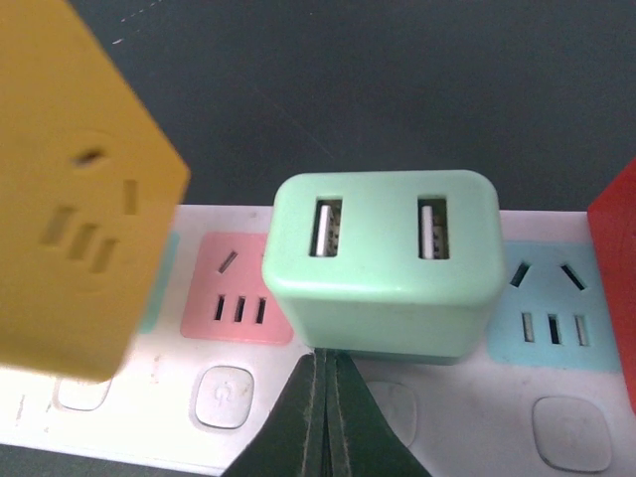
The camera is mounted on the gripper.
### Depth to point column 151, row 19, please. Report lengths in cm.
about 23.8 cm

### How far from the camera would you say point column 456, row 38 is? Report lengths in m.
about 0.189 m

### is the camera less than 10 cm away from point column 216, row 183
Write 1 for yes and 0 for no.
0

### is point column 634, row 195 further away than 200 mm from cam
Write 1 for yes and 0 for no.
0

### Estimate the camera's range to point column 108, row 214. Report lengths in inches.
about 3.1 in

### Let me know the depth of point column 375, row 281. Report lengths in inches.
about 2.5 in

